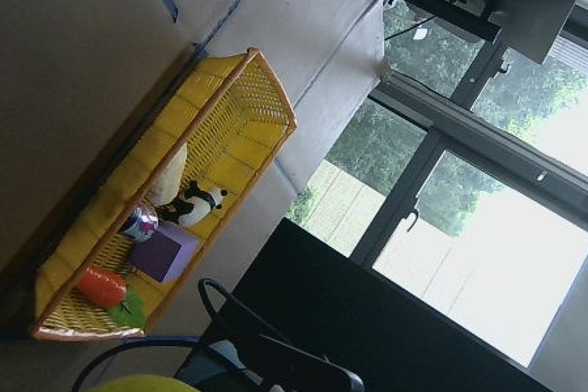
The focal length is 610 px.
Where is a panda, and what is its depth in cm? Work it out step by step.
Location: (188, 209)
Edges: (175, 223), (213, 187)
Size in pixels = sqrt((213 - 175)**2 + (223 - 187)**2) = 52 px
True size ~ 7.5 cm
Distance = focal length * true size / size in pixels = 610 * 7.5 / 52 = 88.0 cm
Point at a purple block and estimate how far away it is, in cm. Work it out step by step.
Location: (162, 256)
Edges: (148, 274), (180, 226)
Size in pixels = sqrt((180 - 148)**2 + (274 - 226)**2) = 58 px
True size ~ 7.7 cm
Distance = focal length * true size / size in pixels = 610 * 7.7 / 58 = 81.0 cm
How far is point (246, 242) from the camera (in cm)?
133.2
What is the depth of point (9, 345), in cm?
71.7
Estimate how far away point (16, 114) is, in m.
0.536
